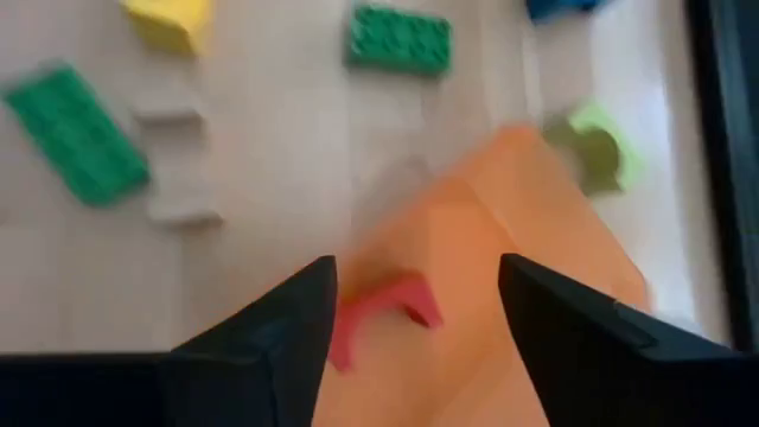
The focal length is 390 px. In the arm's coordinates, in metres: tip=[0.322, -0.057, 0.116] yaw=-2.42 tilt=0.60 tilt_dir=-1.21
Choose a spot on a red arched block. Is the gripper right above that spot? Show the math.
Red arched block: at (409, 292)
Where the gripper would land: (349, 283)
Error right in the image ≈ 0.027 m
Error up in the image ≈ -0.005 m
Image right, in the arm's axes = (cos(yaw), sin(yaw)) = (cos(-2.42), sin(-2.42)) = (-0.751, -0.661)
Image up, in the arm's axes = (-sin(yaw), cos(yaw)) = (0.661, -0.751)
Move = error right × image right + error up × image up = 0.027 × (-0.751, -0.661) + (-0.005) × (0.661, -0.751) = (-0.024, -0.014) m
Target = tip + move = (0.322, -0.057) + (-0.024, -0.014) = (0.298, -0.071) m
Length of the move = √((-0.024)² + (-0.014)²) = 0.028 m
Lined up (within 0.02 m)? 0.028 ≥ 0.02, so no
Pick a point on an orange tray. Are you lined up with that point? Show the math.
Orange tray: at (535, 214)
Where the gripper would land: (349, 283)
Error right in the image ≈ 0.109 m
Error up in the image ≈ 0.042 m
Image right, in the arm's axes = (cos(yaw), sin(yaw)) = (cos(-2.42), sin(-2.42)) = (-0.751, -0.661)
Image up, in the arm's axes = (-sin(yaw), cos(yaw)) = (0.661, -0.751)
Move = error right × image right + error up × image up = 0.109 × (-0.751, -0.661) + 0.042 × (0.661, -0.751) = (-0.054, -0.104) m
Target = tip + move = (0.322, -0.057) + (-0.054, -0.104) = (0.268, -0.161) m
Length of the move = √((-0.054)² + (-0.104)²) = 0.117 m
Lined up (within 0.02 m)? 0.117 ≥ 0.02, so no
